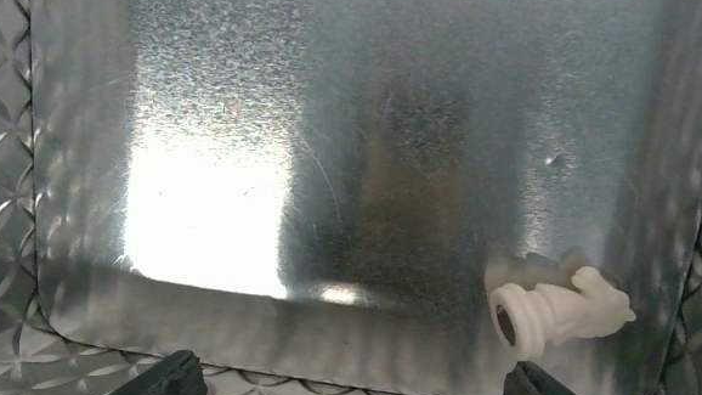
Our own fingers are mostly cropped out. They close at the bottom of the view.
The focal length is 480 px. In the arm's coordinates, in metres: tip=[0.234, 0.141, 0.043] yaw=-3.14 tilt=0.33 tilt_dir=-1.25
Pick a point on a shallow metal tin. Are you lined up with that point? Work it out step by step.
Shallow metal tin: pixel (305, 128)
Where the gripper would land: (372, 316)
Gap right in the image ≈ -0.016 m
Gap up in the image ≈ 0.049 m
Image right, in the arm's axes = (cos(yaw), sin(yaw)) = (cos(-3.14), sin(-3.14)) = (-1.000, -0.002)
Image up, in the arm's axes = (-sin(yaw), cos(yaw)) = (0.002, -1.000)
Move = gap right × image right + gap up × image up = -0.016 × (-1.000, -0.002) + 0.049 × (0.002, -1.000) = (0.016, -0.049) m
Target = tip + move = (0.234, 0.141) + (0.016, -0.049) = (0.250, 0.092) m
Distance to move = √(0.016² + (-0.049)²) = 0.052 m
Lined up (within 0.02 m)? 0.052 ≥ 0.02, so no
